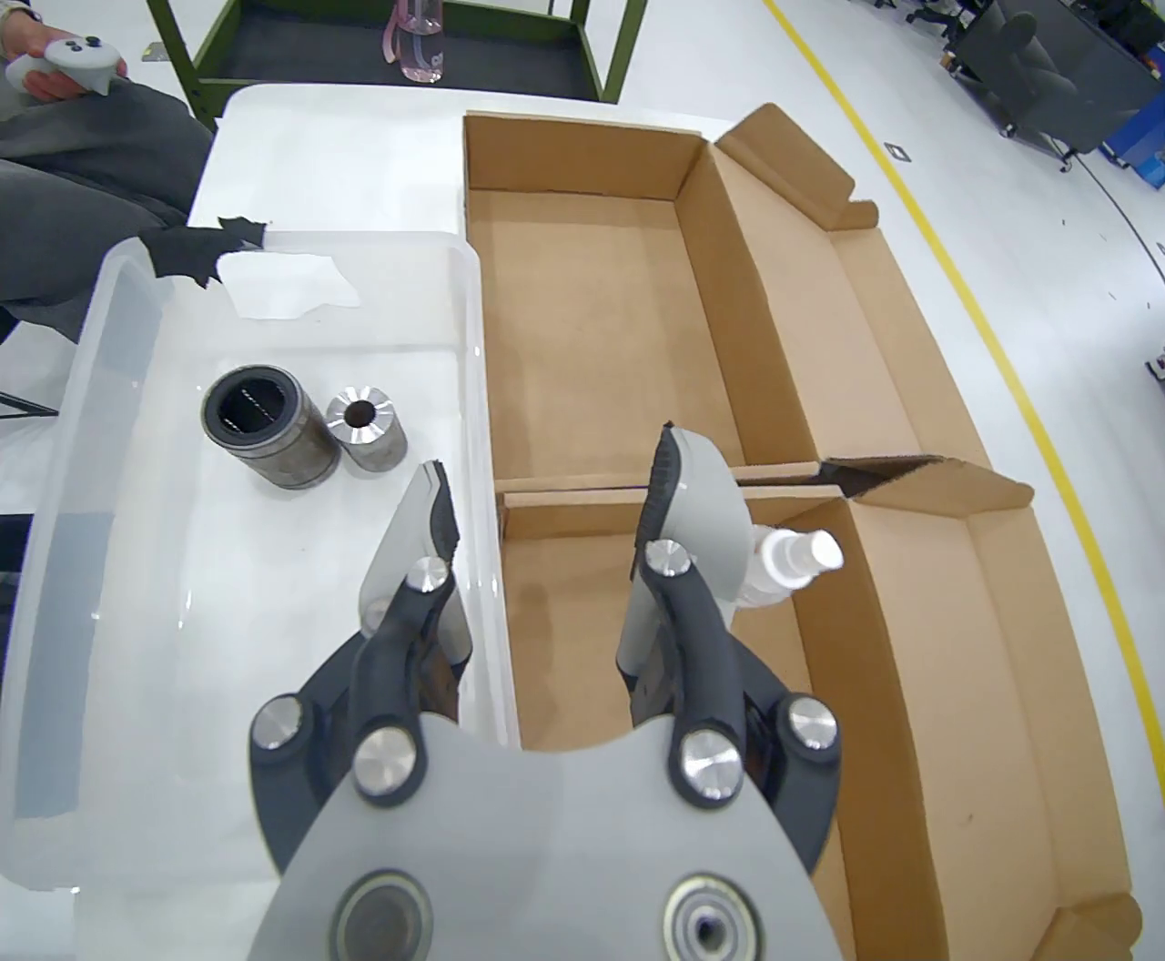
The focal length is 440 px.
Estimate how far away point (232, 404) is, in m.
0.237
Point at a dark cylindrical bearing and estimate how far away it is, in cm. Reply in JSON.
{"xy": [262, 438], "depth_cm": 22.5}
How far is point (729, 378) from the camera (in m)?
0.359
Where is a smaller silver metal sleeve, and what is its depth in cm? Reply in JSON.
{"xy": [365, 430], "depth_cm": 25.4}
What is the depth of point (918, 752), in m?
0.222
